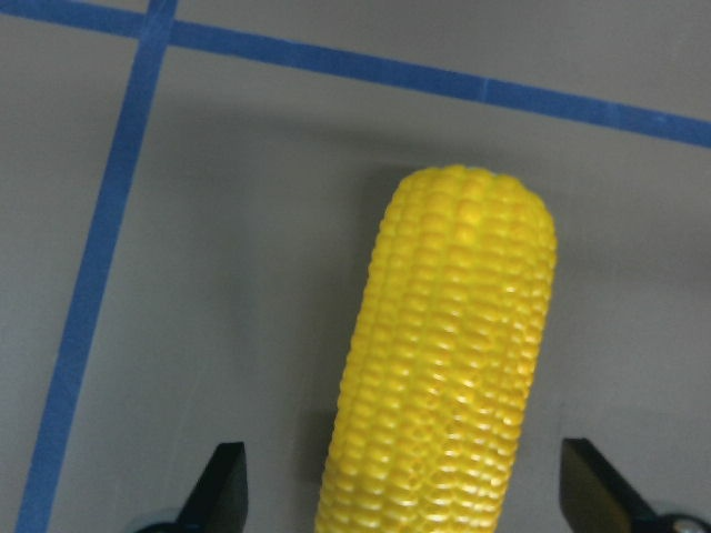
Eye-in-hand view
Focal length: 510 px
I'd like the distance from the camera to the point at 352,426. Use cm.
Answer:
13 cm.
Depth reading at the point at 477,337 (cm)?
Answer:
13 cm.
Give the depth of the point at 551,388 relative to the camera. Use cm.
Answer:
17 cm.
